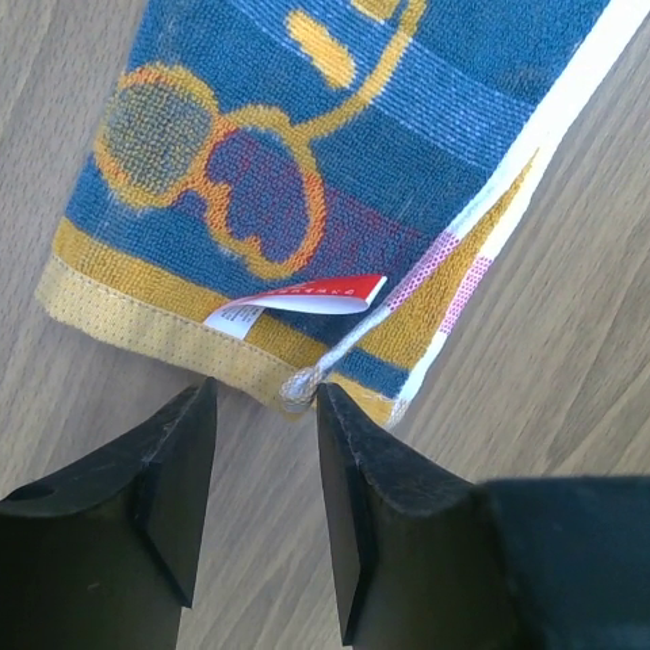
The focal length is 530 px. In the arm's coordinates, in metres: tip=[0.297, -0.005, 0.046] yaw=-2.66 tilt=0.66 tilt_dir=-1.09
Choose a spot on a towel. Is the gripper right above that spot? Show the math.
Towel: pixel (285, 142)
Going straight down, the gripper lands at: (269, 362)
Gap right in the image ≈ 0.006 m
Gap up in the image ≈ 0.069 m
Image right, in the arm's axes = (cos(yaw), sin(yaw)) = (cos(-2.66), sin(-2.66)) = (-0.886, -0.463)
Image up, in the arm's axes = (-sin(yaw), cos(yaw)) = (0.463, -0.886)
Move = gap right × image right + gap up × image up = 0.006 × (-0.886, -0.463) + 0.069 × (0.463, -0.886) = (0.027, -0.064) m
Target = tip + move = (0.297, -0.005) + (0.027, -0.064) = (0.324, -0.069) m
Distance to move = √(0.027² + (-0.064)²) = 0.069 m
Lined up (within 0.02 m)? 0.069 ≥ 0.02, so no
